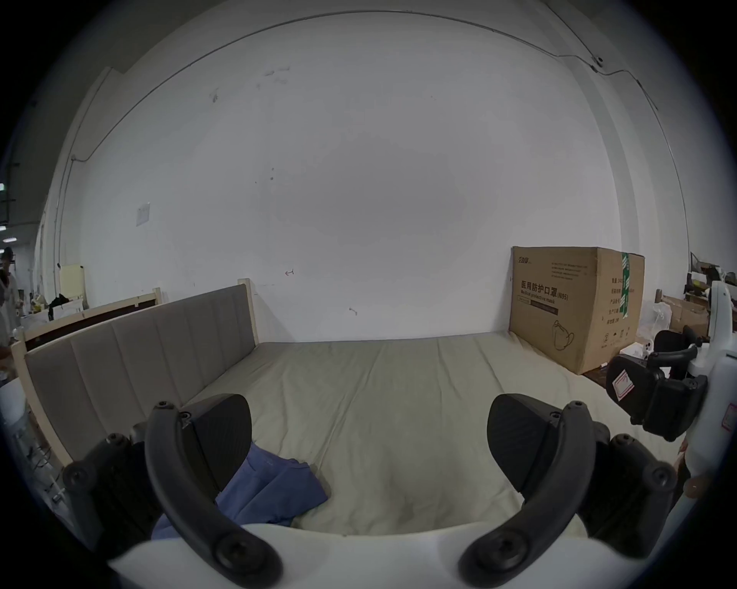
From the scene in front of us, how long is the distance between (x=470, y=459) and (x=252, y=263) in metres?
1.271

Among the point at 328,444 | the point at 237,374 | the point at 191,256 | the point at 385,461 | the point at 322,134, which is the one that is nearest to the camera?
the point at 385,461

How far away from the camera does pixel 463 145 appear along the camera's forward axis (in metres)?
0.964

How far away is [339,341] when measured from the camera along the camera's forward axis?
115.4 cm

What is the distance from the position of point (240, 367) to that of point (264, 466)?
598 millimetres

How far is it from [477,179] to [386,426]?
4.049ft

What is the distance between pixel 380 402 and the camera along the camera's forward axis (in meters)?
0.622

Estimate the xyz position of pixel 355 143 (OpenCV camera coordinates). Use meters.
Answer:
(-0.073, -0.810, 0.984)

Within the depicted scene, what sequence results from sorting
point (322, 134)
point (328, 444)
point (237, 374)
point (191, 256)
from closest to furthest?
1. point (328, 444)
2. point (237, 374)
3. point (322, 134)
4. point (191, 256)

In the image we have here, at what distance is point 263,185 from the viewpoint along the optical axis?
1.029 metres

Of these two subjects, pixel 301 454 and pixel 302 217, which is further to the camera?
pixel 302 217

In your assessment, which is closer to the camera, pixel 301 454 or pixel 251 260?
pixel 301 454

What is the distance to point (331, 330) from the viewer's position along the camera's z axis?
116.5cm

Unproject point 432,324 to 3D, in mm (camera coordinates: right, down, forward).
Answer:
(343, 156, 1150)

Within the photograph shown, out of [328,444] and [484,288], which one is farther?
[484,288]

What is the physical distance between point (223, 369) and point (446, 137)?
1.627 meters

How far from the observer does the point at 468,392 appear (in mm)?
621

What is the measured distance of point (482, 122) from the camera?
92.3 centimetres

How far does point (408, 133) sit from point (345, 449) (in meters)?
1.387

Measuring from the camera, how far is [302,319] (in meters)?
1.157

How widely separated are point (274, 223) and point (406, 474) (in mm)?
1199

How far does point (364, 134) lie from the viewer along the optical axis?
0.973 meters

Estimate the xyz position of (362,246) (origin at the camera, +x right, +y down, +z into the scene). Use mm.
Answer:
(-30, -247, 1086)
